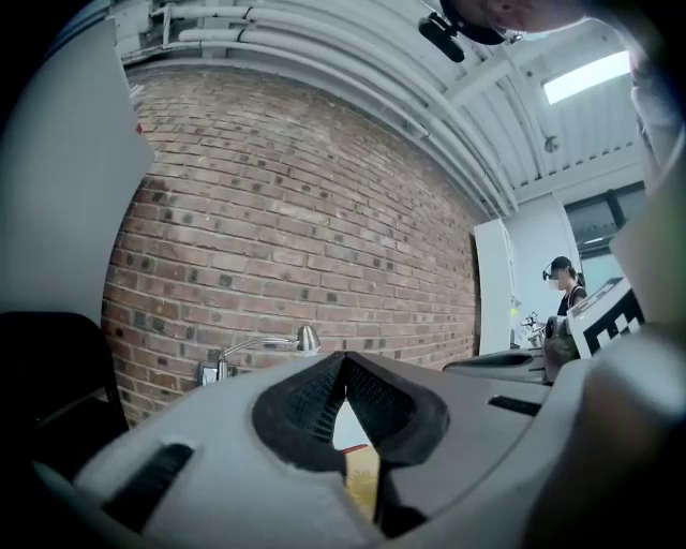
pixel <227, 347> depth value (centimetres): 40.1
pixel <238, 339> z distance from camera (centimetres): 42.1
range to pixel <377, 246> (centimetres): 71.7
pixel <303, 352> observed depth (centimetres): 34.9
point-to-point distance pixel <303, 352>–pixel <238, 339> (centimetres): 23.8
